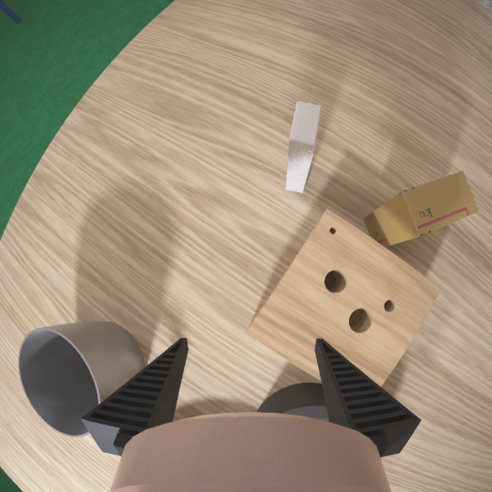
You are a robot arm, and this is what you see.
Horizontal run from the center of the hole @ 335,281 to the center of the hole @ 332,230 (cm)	4 cm
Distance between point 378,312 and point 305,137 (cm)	13 cm
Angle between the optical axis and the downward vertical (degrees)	9 deg
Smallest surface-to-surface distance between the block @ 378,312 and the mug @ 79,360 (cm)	10 cm
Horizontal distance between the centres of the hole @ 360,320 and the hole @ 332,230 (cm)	7 cm
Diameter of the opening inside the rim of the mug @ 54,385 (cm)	9 cm
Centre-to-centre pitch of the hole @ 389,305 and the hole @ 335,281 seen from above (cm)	5 cm
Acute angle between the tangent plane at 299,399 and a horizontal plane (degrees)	90 deg
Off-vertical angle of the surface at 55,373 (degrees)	3 deg
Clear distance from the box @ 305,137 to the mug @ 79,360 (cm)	19 cm
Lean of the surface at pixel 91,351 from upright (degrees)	1 deg
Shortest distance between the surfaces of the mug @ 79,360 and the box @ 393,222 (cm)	22 cm
